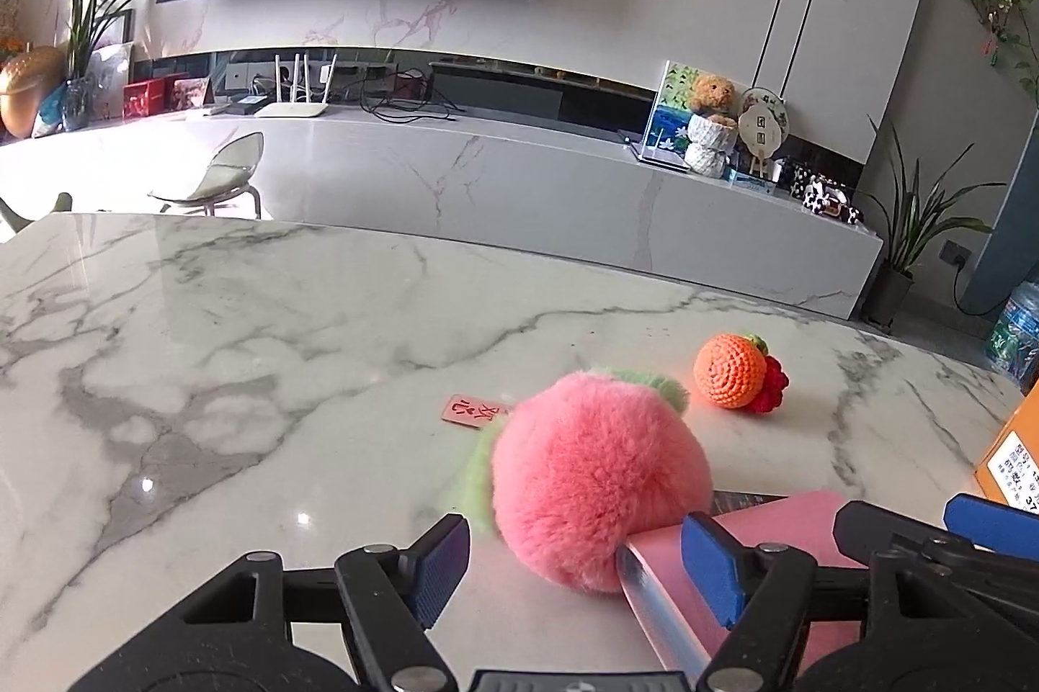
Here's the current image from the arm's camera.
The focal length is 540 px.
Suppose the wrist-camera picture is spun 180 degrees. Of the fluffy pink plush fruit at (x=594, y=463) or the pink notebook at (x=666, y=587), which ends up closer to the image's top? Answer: the pink notebook
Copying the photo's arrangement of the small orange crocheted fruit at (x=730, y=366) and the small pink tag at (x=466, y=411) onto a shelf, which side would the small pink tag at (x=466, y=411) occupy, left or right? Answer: left
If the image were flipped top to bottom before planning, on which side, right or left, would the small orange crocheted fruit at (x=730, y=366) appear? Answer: right
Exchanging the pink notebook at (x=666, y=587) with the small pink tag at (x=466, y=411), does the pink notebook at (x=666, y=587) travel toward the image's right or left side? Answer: left
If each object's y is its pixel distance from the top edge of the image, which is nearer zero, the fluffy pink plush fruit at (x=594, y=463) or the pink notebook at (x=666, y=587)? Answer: the fluffy pink plush fruit
